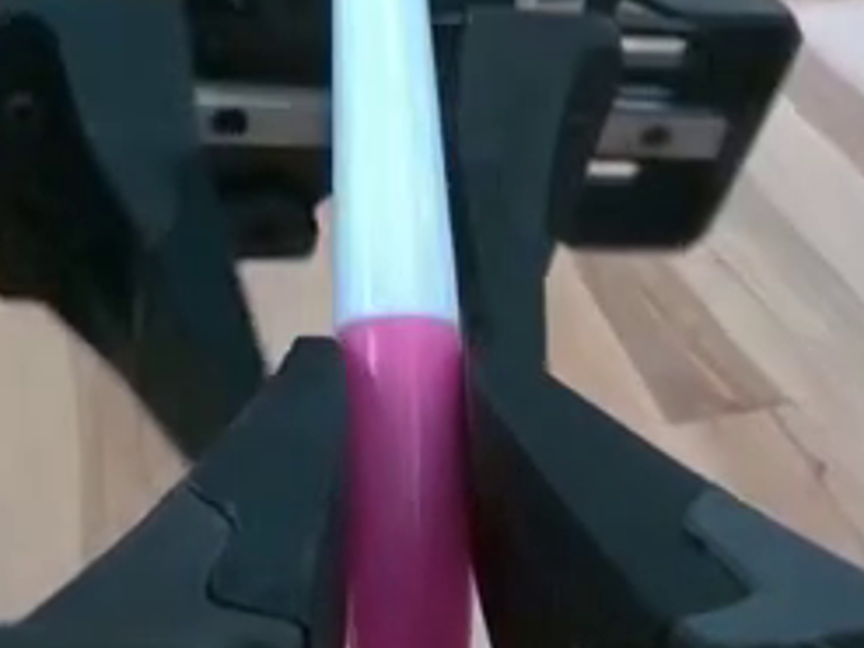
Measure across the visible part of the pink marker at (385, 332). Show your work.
Real size ≈ 1.1 cm
Opposite edges: (339, 334), (461, 331)
Apparent size = √((461 − 339)² + (334 − 331)²) = 122 px
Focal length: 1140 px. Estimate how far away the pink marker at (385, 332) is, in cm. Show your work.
Distance from the camera = focal length × real size ÷ apparent size = 1140 × 1.1 ÷ 122 = 10.3 cm
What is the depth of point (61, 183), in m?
0.17
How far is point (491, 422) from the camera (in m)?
0.09
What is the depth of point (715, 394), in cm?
35.5
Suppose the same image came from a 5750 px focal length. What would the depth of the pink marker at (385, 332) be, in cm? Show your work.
Distance from the camera = focal length × real size ÷ apparent size = 5750 × 1.1 ÷ 122 = 51.8 cm
